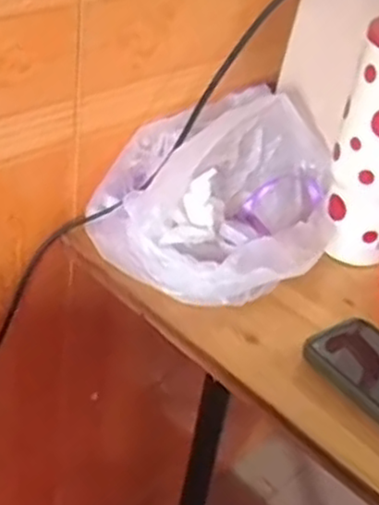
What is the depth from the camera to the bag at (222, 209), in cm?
68.0
